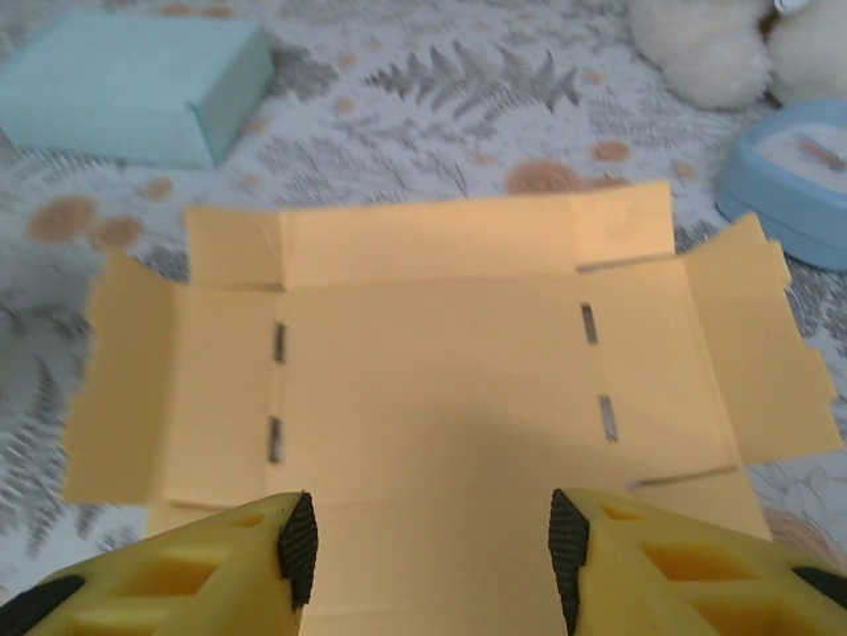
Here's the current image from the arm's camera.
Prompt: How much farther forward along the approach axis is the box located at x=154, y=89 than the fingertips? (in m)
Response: 0.269 m

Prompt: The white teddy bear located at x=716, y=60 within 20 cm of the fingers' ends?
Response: nope

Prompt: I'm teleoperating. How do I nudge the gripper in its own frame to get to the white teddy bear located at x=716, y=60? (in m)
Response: right by 0.181 m, up by 0.082 m and forward by 0.284 m

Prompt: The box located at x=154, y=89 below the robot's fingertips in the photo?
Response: nope

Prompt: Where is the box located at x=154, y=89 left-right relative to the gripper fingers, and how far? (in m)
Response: left by 0.164 m

